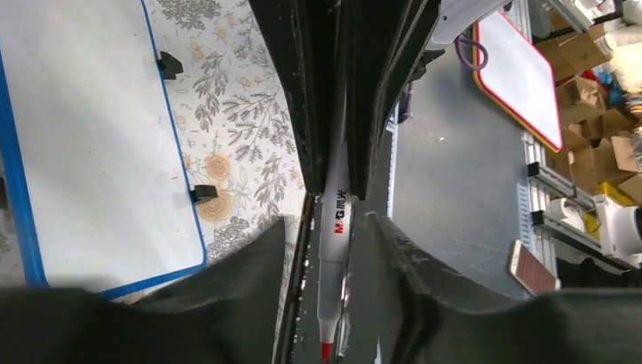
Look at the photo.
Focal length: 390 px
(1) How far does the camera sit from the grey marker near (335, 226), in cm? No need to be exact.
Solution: It's about 13 centimeters away.
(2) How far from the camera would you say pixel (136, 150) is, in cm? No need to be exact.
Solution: Roughly 31 centimeters from the viewpoint.
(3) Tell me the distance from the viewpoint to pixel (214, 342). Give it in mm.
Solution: Around 66 millimeters.
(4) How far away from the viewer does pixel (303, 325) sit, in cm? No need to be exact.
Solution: The camera is 44 centimeters from pixel (303, 325).
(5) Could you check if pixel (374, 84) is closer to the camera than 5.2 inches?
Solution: Yes
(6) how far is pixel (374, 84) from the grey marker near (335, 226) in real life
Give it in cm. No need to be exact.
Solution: Somewhere around 5 centimeters.
